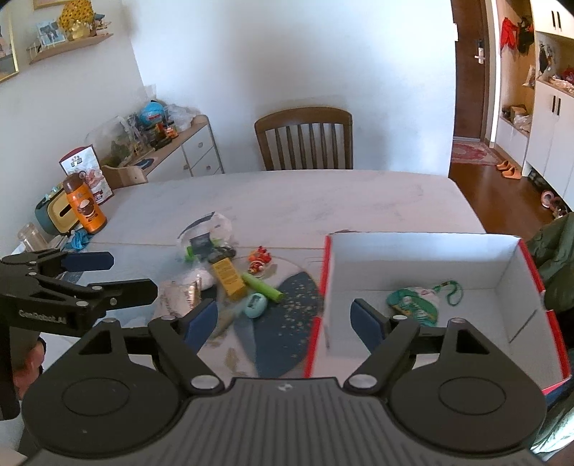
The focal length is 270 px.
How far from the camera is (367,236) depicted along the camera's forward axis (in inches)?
12.66

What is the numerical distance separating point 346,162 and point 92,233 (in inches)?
42.52

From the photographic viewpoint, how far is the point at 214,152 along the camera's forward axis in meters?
1.407

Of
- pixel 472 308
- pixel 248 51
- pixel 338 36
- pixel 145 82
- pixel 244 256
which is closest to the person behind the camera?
pixel 472 308

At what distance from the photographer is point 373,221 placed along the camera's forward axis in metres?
0.501

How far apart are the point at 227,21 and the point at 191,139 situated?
2.050ft

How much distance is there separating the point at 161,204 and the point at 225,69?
33.21 inches

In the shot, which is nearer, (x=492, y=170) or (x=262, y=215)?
(x=262, y=215)

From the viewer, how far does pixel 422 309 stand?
294mm

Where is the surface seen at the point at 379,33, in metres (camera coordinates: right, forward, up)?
(0.419, 0.876, 0.912)

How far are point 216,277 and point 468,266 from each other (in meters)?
0.407

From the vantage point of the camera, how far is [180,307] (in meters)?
0.361

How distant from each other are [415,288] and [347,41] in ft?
3.720

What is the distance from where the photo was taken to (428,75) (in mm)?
949

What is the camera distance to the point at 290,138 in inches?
48.25

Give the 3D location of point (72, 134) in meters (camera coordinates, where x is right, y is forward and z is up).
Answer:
(-0.895, 0.802, 0.442)

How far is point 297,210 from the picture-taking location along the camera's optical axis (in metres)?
0.568

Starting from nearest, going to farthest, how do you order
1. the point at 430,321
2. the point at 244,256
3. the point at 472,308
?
the point at 430,321 → the point at 472,308 → the point at 244,256

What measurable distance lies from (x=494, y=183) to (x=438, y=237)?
7.269 ft

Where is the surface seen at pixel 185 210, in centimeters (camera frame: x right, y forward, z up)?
(-25.5, 65.9, 7.4)

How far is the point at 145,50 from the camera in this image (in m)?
1.050

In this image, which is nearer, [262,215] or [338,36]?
[262,215]

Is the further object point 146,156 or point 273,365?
point 146,156
